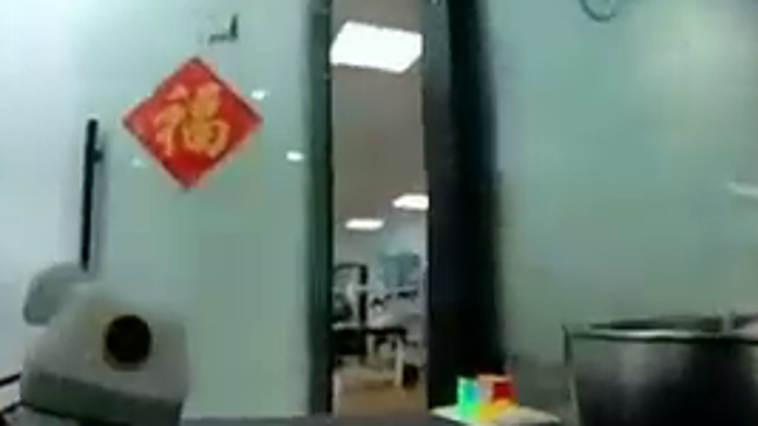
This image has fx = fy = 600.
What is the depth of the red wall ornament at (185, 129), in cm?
190.3
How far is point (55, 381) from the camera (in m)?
0.248
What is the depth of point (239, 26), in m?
1.856
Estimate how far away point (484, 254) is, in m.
0.905
